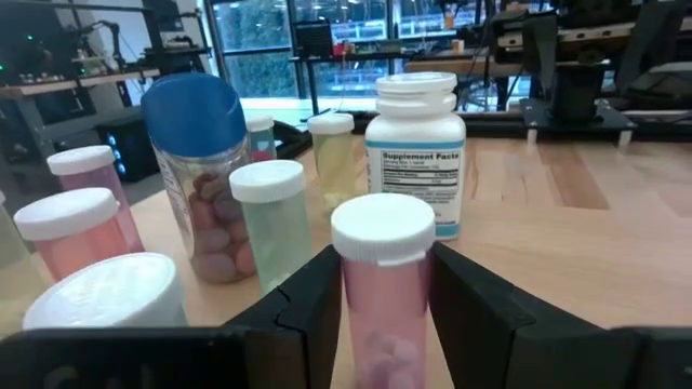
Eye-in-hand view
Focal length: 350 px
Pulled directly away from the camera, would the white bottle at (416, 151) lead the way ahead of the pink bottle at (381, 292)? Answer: Yes
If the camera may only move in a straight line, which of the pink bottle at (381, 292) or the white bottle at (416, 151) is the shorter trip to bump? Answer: The pink bottle
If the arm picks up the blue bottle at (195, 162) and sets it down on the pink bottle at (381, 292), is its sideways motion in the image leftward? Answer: No
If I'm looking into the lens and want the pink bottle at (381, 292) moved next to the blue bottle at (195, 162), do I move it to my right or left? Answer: Right
